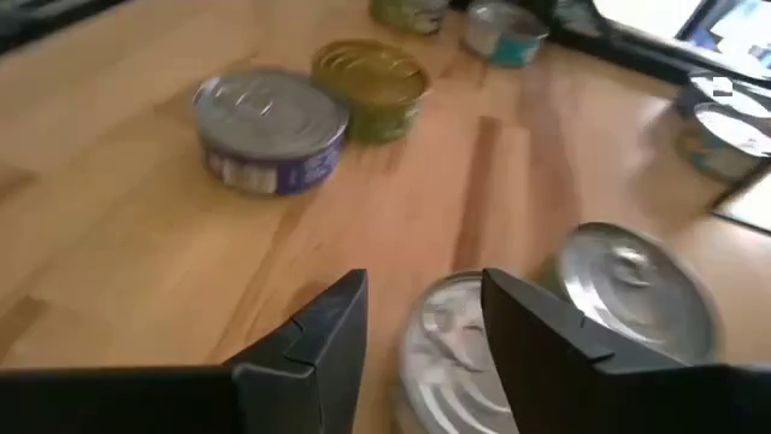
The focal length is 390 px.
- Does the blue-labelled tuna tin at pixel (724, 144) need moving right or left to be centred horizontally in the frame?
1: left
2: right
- 1
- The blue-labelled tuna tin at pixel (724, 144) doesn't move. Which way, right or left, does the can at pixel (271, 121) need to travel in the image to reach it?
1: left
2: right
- 2
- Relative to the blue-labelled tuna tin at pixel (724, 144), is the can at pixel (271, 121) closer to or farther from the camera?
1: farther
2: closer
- 2
